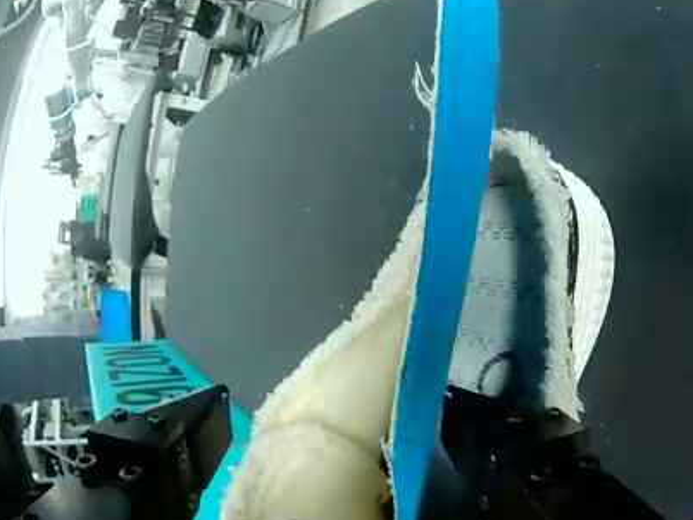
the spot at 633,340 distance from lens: 4.3 inches
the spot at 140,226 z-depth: 41.6 inches
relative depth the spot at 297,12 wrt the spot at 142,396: 46.9 inches
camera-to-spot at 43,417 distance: 110.0 inches
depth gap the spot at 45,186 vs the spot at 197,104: 90.7 inches
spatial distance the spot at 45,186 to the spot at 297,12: 162.1 inches
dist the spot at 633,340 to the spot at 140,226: 48.8 inches
